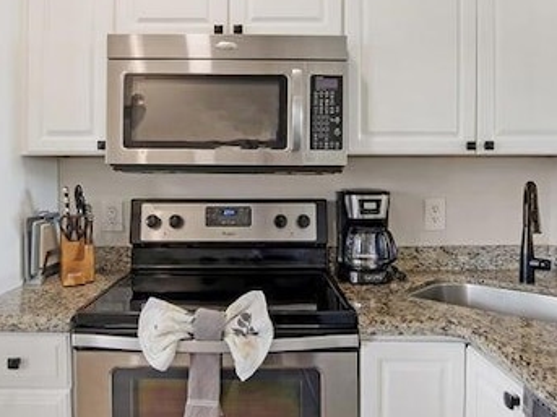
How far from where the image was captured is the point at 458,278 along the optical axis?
2.10 meters

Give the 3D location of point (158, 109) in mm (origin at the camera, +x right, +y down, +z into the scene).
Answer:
(-413, -340, 1761)

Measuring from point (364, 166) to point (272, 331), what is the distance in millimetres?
961

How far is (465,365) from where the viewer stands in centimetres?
154

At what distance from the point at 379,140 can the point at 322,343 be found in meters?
0.78

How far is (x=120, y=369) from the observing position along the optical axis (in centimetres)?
150

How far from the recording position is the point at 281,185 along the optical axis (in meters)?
2.20

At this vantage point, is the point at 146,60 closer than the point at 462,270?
Yes

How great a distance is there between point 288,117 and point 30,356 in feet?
3.54

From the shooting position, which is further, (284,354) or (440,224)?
(440,224)

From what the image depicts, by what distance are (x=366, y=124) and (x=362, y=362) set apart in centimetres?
82

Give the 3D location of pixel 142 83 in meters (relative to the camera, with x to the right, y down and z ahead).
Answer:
(-0.47, -0.43, 1.75)

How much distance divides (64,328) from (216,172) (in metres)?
0.83

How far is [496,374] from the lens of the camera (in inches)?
54.5

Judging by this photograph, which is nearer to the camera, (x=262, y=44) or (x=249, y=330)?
(x=249, y=330)

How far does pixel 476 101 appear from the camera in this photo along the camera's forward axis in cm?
191

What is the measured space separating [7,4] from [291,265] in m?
1.39

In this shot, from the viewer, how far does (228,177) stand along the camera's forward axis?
2191 mm

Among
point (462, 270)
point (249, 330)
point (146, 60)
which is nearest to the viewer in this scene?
point (249, 330)

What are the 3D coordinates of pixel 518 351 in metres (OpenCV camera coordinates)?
(0.55, 0.32, 1.27)

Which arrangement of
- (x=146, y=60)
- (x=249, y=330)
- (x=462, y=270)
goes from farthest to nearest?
(x=462, y=270) → (x=146, y=60) → (x=249, y=330)

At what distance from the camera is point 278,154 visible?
5.83 feet

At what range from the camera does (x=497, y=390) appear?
1380 millimetres
